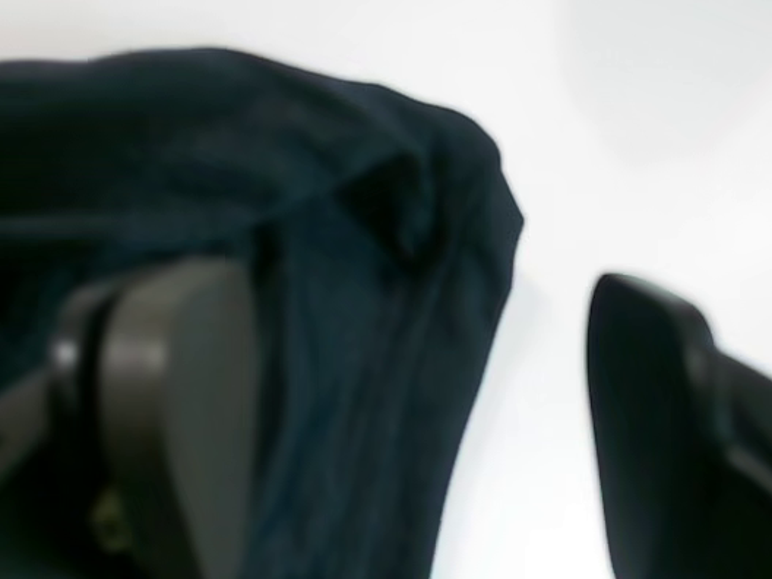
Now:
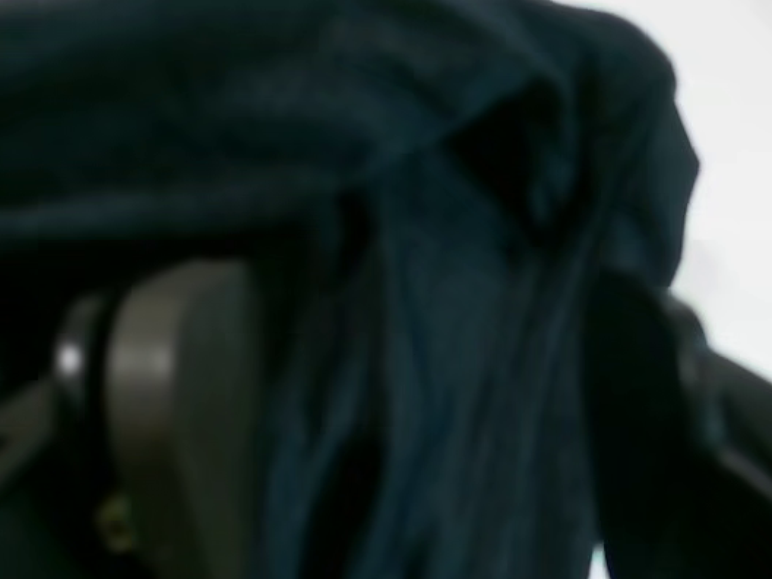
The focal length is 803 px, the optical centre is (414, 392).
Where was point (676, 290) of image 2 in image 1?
[507, 314]
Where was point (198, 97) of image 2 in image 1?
[145, 147]
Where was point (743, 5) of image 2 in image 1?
[562, 104]
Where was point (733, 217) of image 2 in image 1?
[551, 261]
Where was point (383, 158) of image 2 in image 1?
[282, 200]
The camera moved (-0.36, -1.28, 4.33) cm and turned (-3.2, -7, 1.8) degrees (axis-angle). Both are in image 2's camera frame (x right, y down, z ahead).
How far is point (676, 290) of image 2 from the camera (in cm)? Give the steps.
Match in image 1: (507, 314)
Lens distortion: small
Without the rotation = (507, 314) rotated by (3.2, 7, -1.8) degrees = (606, 262)
Disparity in x = 606 - 676 = -70 px
Pixels from centre = 606 - 414 = 192 px
Depth = (focal length * move right - pixels from centre * move ahead) / disparity = (803 * (-0.36) - 192 * 4.33) / (-70) = (-289.08 - 831.36) / (-70) = -1120.44 / (-70) = 16.0 cm
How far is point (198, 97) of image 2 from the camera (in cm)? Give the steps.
Match in image 1: (145, 147)
Lens distortion: small
Without the rotation = (145, 147) rotated by (3.2, 7, -1.8) degrees = (238, 113)
Disparity in x = 238 - 198 = 40 px
Pixels from centre = 238 - 414 = -176 px
Depth = (focal length * move right - pixels from centre * move ahead) / disparity = (803 * (-0.36) - (-176) * 4.33) / 40 = (-289.08 - (-762.08)) / 40 = 473 / 40 = 11.8 cm
